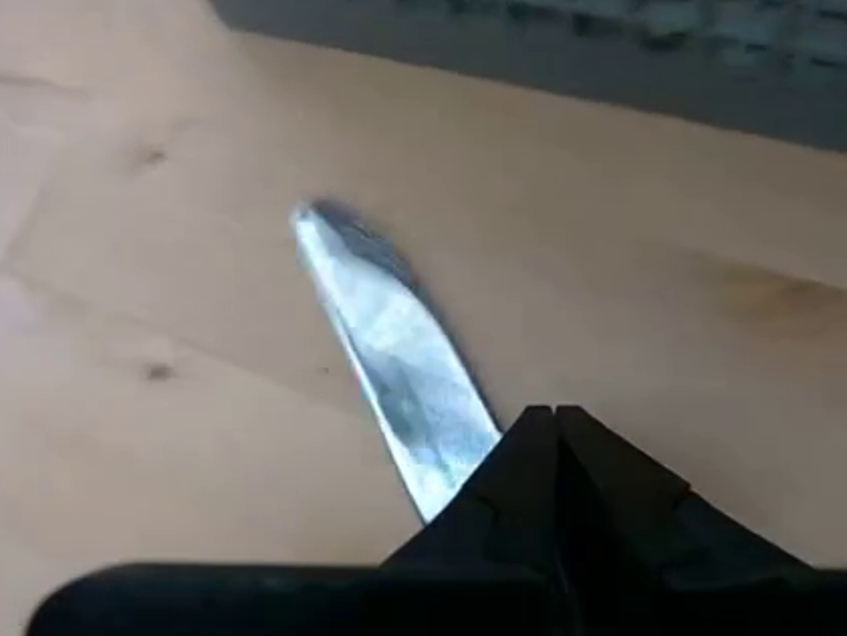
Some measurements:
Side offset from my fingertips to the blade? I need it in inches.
1.0 inches to the left
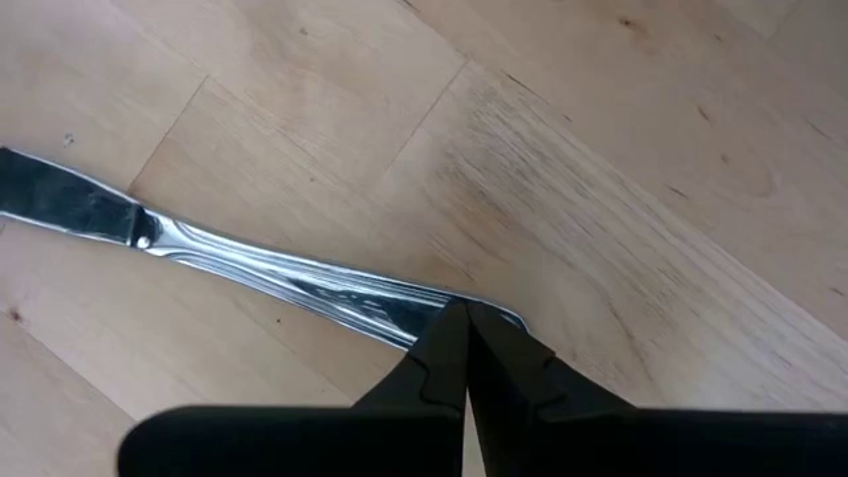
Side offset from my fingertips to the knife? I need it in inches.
4.4 inches to the left
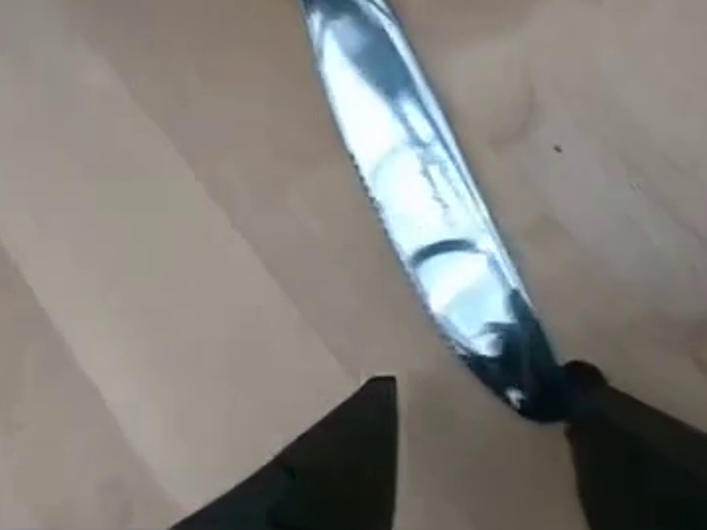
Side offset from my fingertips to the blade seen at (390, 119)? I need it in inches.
0.6 inches to the left
